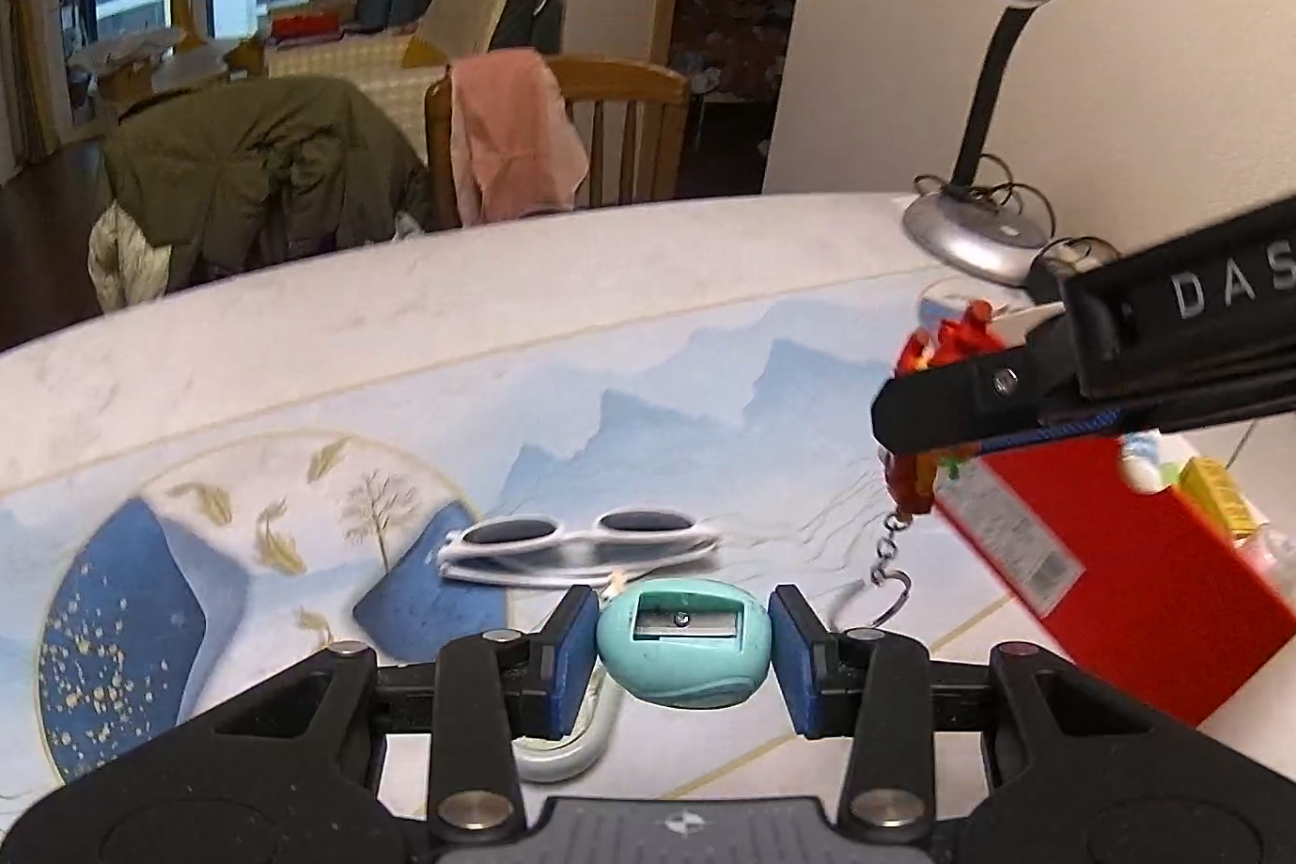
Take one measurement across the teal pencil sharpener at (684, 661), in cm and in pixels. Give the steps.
Actual size ≈ 2.5 cm
Edges: (684, 579), (684, 707)
Size in pixels = 707 - 579 = 128 px
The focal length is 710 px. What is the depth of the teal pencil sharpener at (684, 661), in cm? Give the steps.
Distance from the camera = focal length · actual size / size in pixels = 710 · 2.5 / 128 = 13.9 cm
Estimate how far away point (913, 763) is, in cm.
6.7
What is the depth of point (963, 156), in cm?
66.9
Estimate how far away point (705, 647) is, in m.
0.124
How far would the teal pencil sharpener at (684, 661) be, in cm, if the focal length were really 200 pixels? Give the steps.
Distance from the camera = focal length · actual size / size in pixels = 200 · 2.5 / 128 = 3.9 cm
